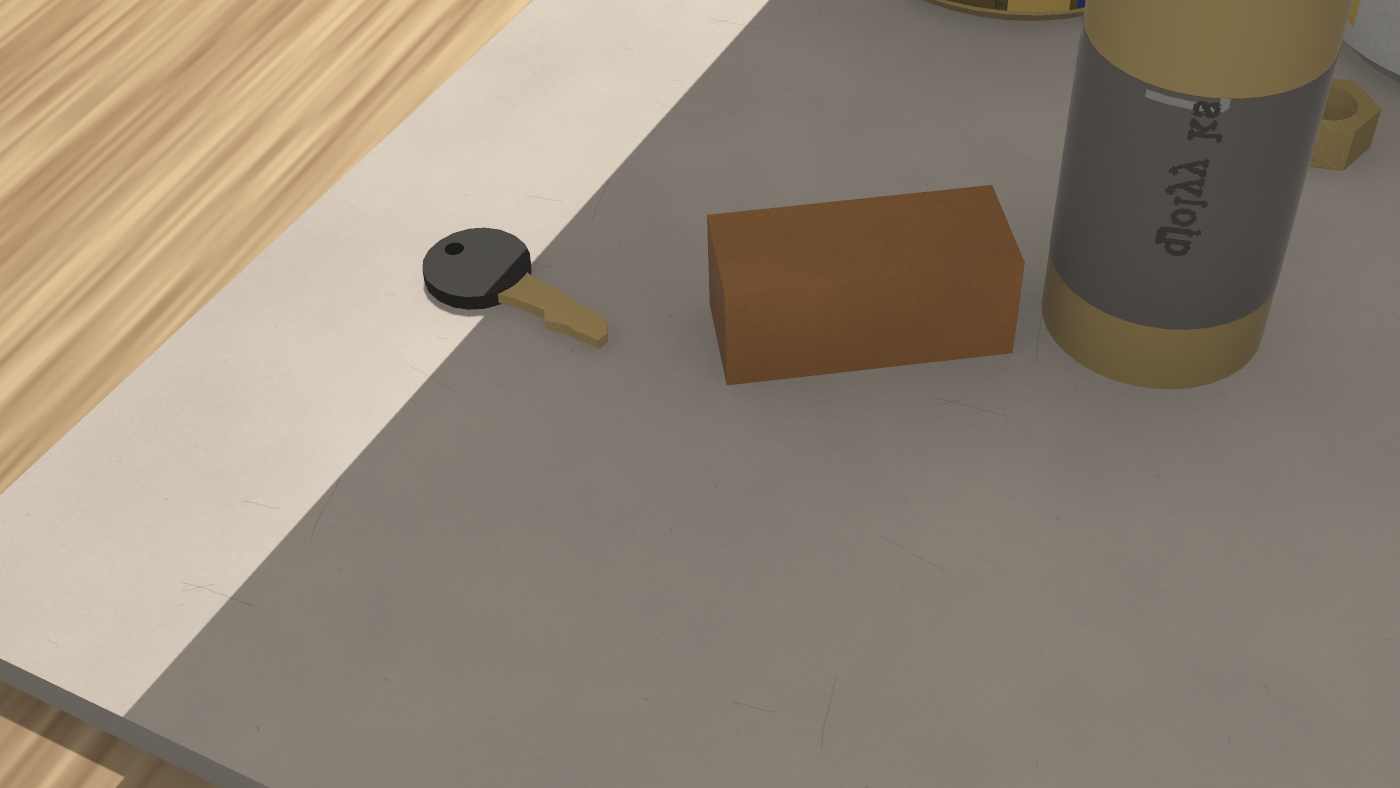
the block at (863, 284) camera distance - 0.314m.
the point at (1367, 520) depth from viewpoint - 0.299m.
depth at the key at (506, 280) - 0.346m.
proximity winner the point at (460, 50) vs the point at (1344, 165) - The point at (1344, 165).
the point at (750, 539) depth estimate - 0.300m.
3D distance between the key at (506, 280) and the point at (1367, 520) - 0.166m.
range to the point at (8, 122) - 0.410m.
